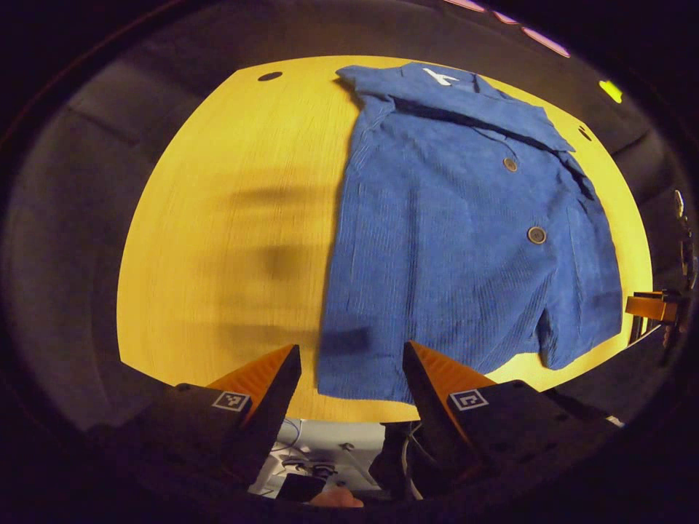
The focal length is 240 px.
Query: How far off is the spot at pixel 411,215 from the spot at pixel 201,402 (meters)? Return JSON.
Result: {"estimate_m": 0.205}
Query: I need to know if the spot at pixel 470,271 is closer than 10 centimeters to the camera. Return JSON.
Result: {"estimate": false}
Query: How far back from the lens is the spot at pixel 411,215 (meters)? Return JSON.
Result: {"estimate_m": 0.194}
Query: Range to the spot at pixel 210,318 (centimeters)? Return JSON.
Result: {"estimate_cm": 19.1}
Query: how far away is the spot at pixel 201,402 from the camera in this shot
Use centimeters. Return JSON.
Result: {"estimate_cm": 6.1}
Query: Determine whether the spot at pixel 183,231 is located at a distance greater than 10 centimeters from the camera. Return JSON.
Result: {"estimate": true}
